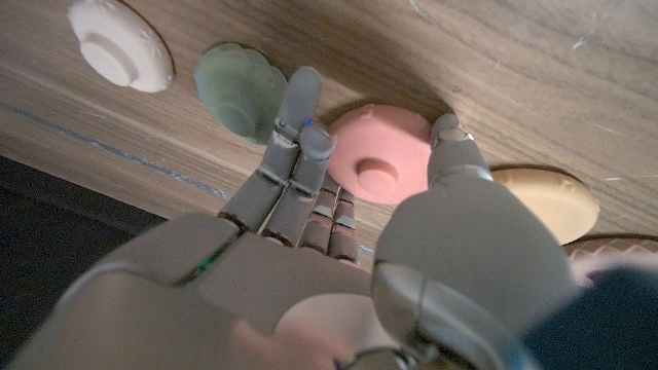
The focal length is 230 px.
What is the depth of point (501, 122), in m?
0.122
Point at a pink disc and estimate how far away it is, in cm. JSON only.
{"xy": [379, 154], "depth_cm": 13.3}
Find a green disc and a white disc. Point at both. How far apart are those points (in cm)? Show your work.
Green disc: at (239, 90), depth: about 12.6 cm
White disc: at (118, 44), depth: about 12.7 cm
Gap across the image: about 7.1 cm
Depth gap = 12.7 - 12.6 = 0.1 cm
Total distance = sqrt(gap across the image^2 + depth gap^2) = sqrt(7.1^2 + 0.1^2) = 7.1 cm
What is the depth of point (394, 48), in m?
0.108
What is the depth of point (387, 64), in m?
0.114
